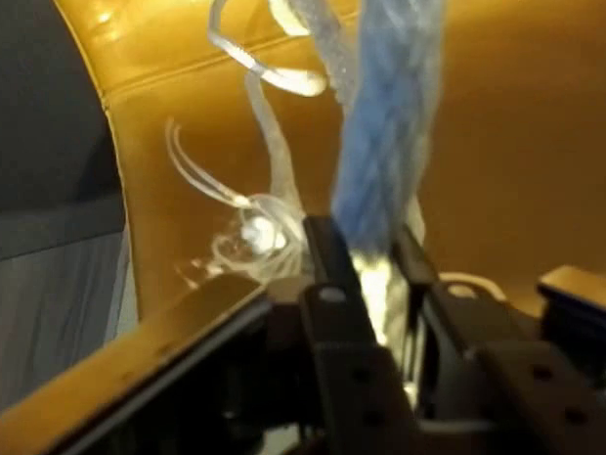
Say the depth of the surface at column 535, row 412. 0.093 m
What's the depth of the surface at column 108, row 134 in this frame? 1.459 m
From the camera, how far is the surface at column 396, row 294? 0.147 m
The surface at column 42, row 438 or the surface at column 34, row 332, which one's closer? the surface at column 42, row 438
